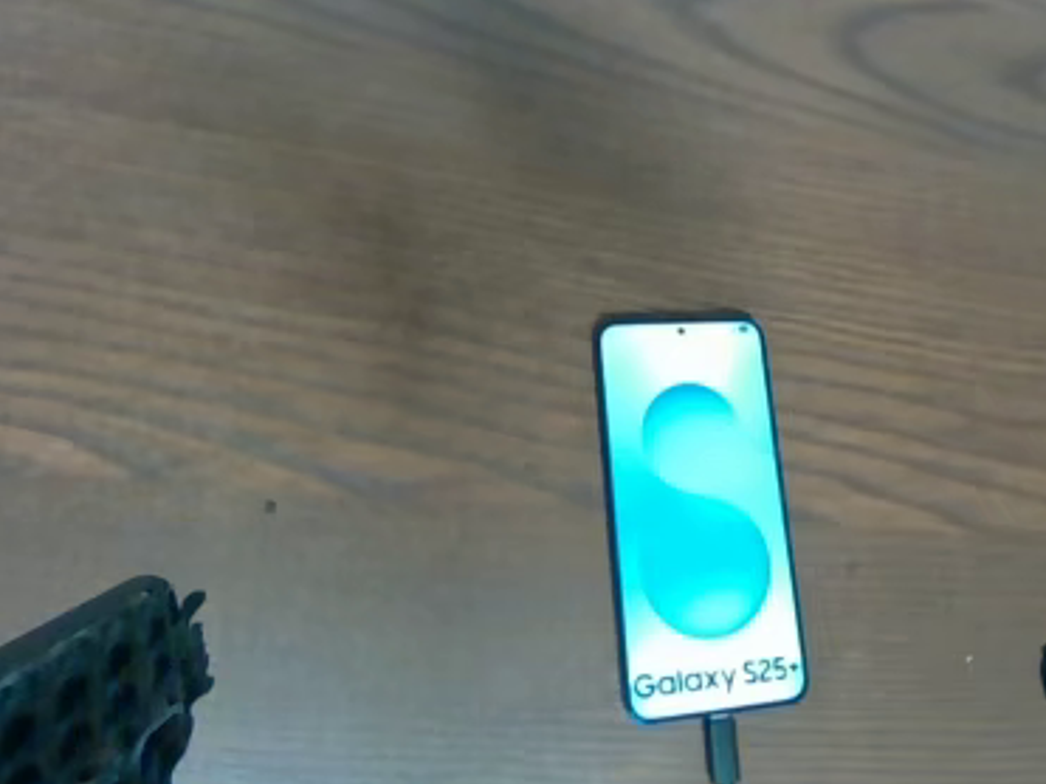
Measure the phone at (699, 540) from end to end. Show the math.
True size ~ 15.7 cm
Opposite edges: (675, 318), (719, 713)
Size in pixels = sqrt((719 - 675)**2 + (713 - 318)**2) = 397 px
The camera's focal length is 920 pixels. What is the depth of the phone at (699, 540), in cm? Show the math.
Depth = focal length * true size / size in pixels = 920 * 15.7 / 397 = 36.4 cm
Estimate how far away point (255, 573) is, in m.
0.329
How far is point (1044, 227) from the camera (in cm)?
47.2
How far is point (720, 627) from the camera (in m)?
0.359
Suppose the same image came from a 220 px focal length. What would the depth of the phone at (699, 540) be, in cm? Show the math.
Depth = focal length * true size / size in pixels = 220 * 15.7 / 397 = 8.7 cm
